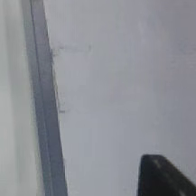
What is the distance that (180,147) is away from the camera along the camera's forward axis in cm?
34.6

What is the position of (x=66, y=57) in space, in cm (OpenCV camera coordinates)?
(-2.5, -3.3, 35.5)

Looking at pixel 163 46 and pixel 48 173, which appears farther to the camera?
pixel 163 46

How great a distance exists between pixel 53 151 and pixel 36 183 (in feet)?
0.09

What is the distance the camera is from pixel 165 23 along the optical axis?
0.38 m

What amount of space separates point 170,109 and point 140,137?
34 millimetres

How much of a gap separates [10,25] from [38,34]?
0.03 metres

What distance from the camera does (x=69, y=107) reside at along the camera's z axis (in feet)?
1.12

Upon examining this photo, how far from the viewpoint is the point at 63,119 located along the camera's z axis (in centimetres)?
33.6

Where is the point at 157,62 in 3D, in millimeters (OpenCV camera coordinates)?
(48, -30, 368)

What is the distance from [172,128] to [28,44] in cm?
13.1

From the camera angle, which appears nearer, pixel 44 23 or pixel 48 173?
pixel 48 173

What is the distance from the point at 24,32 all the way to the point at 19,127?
8.1cm

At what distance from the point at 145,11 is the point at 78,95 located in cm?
9.9

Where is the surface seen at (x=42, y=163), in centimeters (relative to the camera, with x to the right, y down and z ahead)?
(-4.0, 4.7, 31.9)

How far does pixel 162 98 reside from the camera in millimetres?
358

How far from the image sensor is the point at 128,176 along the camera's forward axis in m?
0.33

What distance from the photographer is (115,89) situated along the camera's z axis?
0.35m

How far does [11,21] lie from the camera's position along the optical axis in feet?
1.18

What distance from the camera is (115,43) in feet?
1.21
